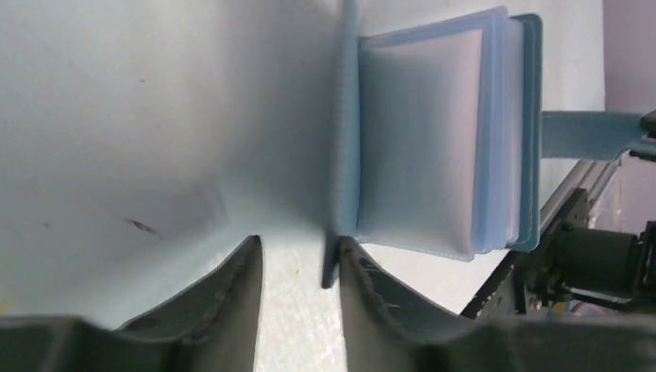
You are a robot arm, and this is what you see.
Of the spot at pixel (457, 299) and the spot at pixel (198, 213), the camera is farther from the spot at pixel (457, 299).
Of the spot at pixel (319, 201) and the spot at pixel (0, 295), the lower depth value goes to the spot at pixel (0, 295).
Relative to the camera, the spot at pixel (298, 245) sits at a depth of 18.3 cm.
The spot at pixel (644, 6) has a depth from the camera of 55.2 cm.
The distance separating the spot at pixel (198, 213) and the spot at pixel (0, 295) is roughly 6.3 cm.
